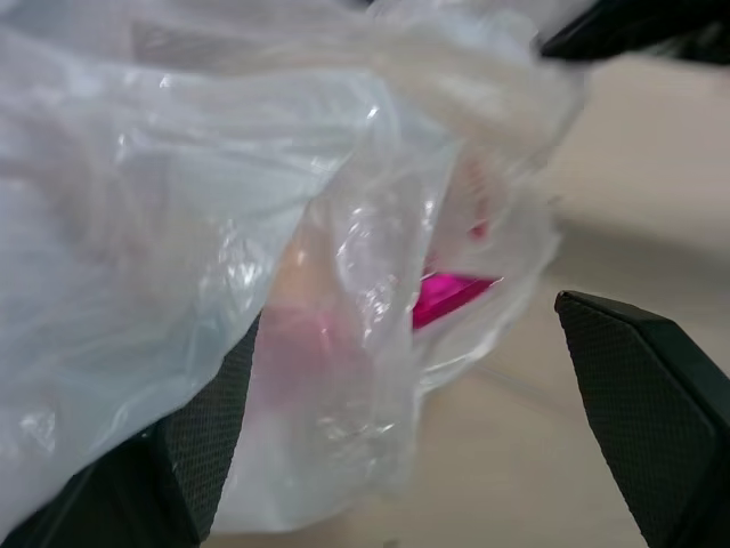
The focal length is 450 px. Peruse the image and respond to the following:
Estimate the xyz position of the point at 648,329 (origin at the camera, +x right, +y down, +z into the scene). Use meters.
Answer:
(0.046, 0.009, 0.071)

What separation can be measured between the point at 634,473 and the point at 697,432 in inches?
0.70

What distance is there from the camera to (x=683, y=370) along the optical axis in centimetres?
6.3

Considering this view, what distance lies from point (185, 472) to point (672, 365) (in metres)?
0.071

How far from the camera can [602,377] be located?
0.082m

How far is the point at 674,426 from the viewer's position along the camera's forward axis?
6.2 cm

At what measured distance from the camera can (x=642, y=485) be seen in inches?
2.76

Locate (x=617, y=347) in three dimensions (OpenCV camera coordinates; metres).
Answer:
(0.044, 0.012, 0.077)

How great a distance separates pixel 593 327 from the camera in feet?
0.282

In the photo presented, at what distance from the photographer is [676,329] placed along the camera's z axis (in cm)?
7.1

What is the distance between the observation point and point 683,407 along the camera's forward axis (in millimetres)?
61

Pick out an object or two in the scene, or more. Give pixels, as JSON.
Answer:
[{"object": "plastic bag", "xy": [229, 262]}]

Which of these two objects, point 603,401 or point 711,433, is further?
point 603,401

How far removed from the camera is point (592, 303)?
0.089m

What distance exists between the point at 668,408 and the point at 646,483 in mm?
15

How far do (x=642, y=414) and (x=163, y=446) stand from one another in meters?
0.070
